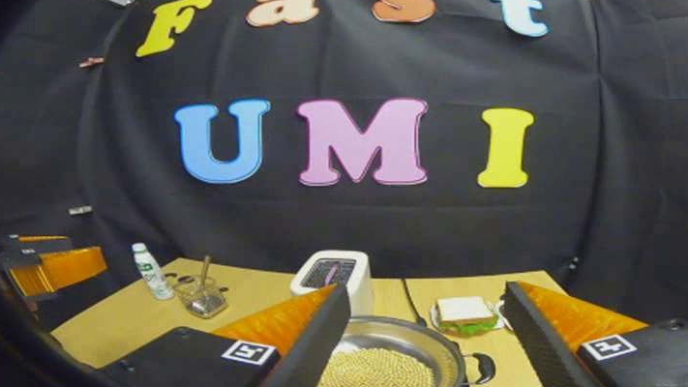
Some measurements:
Is the spot at (406, 119) more distant from the camera than 200 cm? (yes/no)
No
Depth check: which is nearer the camera, the spot at (319, 263) or the spot at (490, 260)?
The spot at (319, 263)
Distance of the spot at (586, 250) from the lens?
73.7 cm
How far away from the viewer does the spot at (553, 18) sit?
58.9 cm
In this picture, how far from the camera is the spot at (398, 131)?
79.4 cm
Camera-to-spot at (407, 102) range?
76.8 cm
What is the true 3D distance from the spot at (406, 119) to the spot at (319, 263)?
49.0 cm
Work out how far the spot at (407, 102) is from the spot at (586, 250).
84.3 cm
